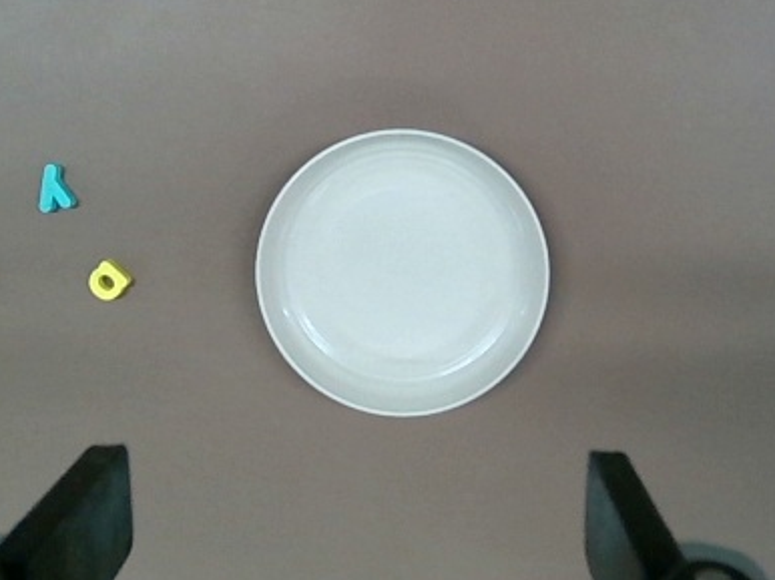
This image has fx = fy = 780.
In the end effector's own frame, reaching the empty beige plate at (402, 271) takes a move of 0.5 cm to the right, 4.4 cm down and 37.8 cm forward.
